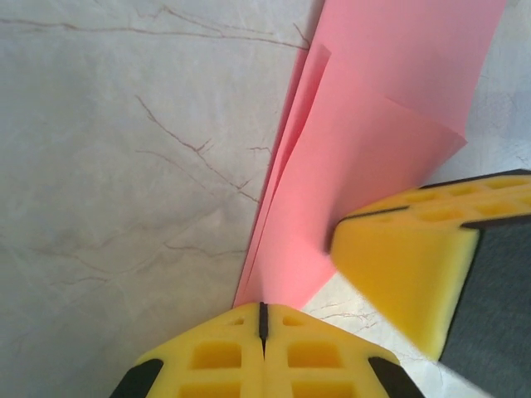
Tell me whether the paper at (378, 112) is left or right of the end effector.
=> Right.
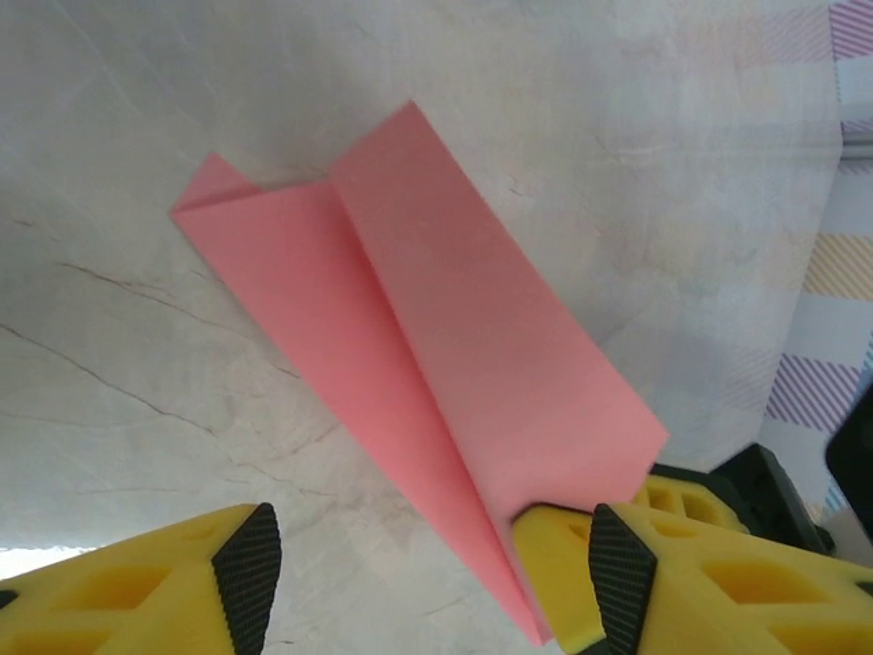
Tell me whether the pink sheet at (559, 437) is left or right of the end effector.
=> Right.
